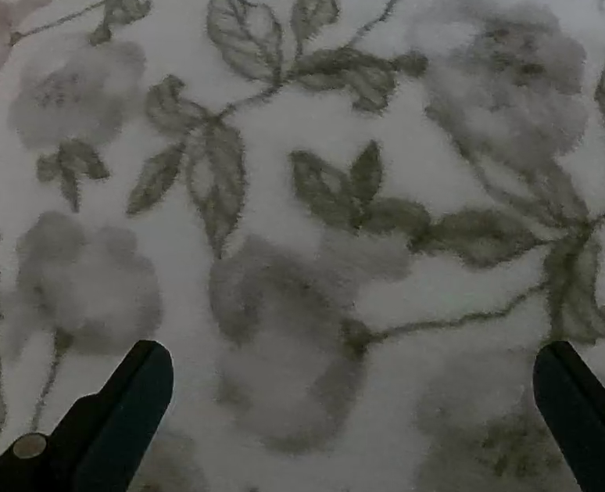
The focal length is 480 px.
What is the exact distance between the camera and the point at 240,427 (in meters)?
0.140

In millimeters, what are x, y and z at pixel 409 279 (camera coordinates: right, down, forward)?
(32, 10, 140)

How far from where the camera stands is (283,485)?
134 millimetres

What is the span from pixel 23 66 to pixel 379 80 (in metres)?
0.164

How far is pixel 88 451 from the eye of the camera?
0.254 ft

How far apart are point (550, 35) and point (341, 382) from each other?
14.0cm

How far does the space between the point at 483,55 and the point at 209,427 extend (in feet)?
0.501

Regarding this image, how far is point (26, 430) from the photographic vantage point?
0.152m

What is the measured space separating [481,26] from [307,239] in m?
0.098

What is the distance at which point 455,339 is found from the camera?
13.4 centimetres

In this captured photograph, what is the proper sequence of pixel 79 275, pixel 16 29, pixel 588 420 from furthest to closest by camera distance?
pixel 16 29 > pixel 79 275 > pixel 588 420

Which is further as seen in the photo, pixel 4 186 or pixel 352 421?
pixel 4 186

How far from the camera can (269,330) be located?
0.472 ft

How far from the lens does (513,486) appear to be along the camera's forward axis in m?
0.122

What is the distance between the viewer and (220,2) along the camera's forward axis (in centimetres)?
17.3

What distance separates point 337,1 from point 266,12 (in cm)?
2.7

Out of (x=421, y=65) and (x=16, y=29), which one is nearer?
(x=421, y=65)

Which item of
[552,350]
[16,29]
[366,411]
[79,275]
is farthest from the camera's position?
[16,29]

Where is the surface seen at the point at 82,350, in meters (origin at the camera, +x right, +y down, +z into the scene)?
(-0.077, 0.037, 0.153)

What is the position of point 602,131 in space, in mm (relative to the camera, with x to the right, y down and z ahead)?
(101, -38, 137)

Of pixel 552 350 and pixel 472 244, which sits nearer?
pixel 552 350

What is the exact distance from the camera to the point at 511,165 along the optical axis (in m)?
0.141

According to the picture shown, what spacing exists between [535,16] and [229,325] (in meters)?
0.152
